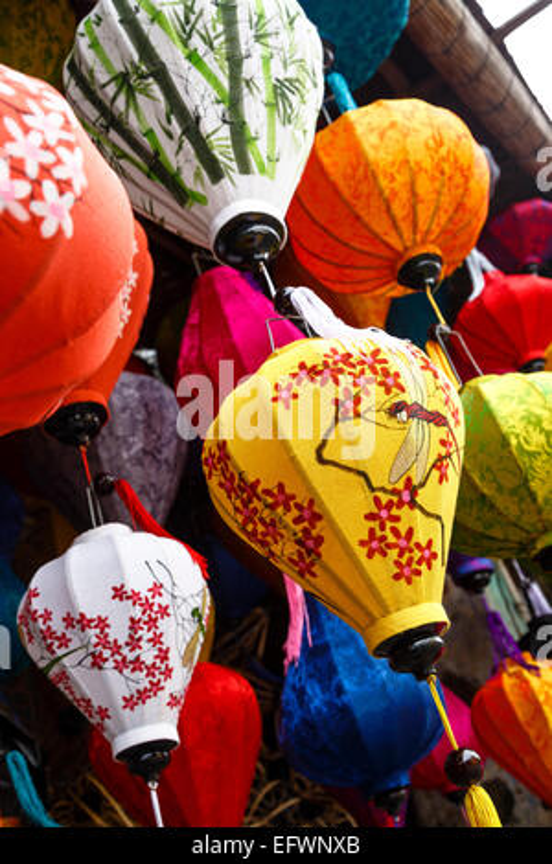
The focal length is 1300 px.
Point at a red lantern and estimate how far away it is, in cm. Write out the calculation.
Pixel: (197, 756)
Endpoints: (137, 820), (254, 693)
Size in pixels = √((254 − 137)² + (820 − 693)²) = 173 px
Physical size ≈ 23.9 cm
Depth = focal length × physical size / size in pixels = 1300 × 23.9 / 173 = 179.6 cm
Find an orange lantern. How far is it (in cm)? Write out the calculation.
Pixel: (389, 201)
Endpoints: (319, 280), (460, 120)
Size in pixels = √((460 − 319)² + (280 − 120)²) = 213 px
Physical size ≈ 30.2 cm
Depth = focal length × physical size / size in pixels = 1300 × 30.2 / 213 = 184.3 cm
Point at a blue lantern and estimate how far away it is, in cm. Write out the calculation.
Pixel: (354, 714)
Endpoints: (306, 596), (400, 800)
Size in pixels = √((400 − 306)² + (800 − 596)²) = 225 px
Physical size ≈ 30.9 cm
Depth = focal length × physical size / size in pixels = 1300 × 30.9 / 225 = 178.5 cm
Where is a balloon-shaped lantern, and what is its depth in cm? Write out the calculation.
Pixel: (346, 482)
Endpoints: (295, 342), (424, 673)
Size in pixels = √((424 − 295)² + (673 − 342)²) = 355 px
Physical size ≈ 38.2 cm
Depth = focal length × physical size / size in pixels = 1300 × 38.2 / 355 = 139.9 cm
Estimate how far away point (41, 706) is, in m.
2.10
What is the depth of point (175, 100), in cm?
153.4
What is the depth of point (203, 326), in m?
1.81
